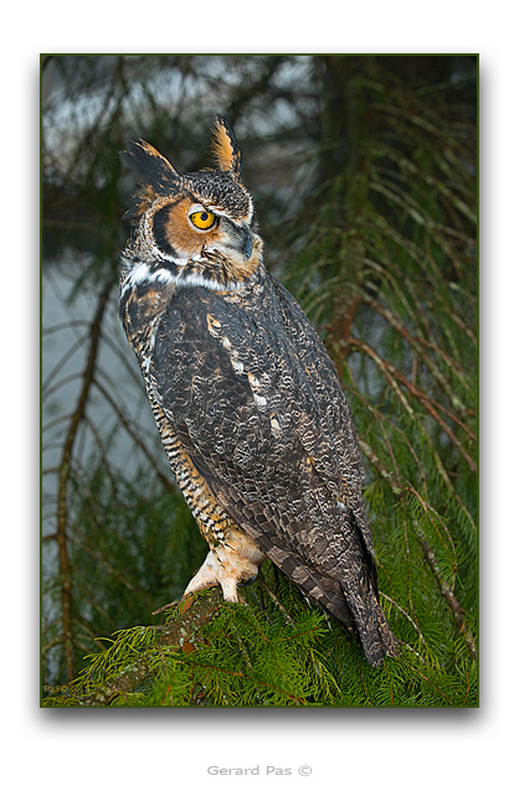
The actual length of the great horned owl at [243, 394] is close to 50.0 cm.
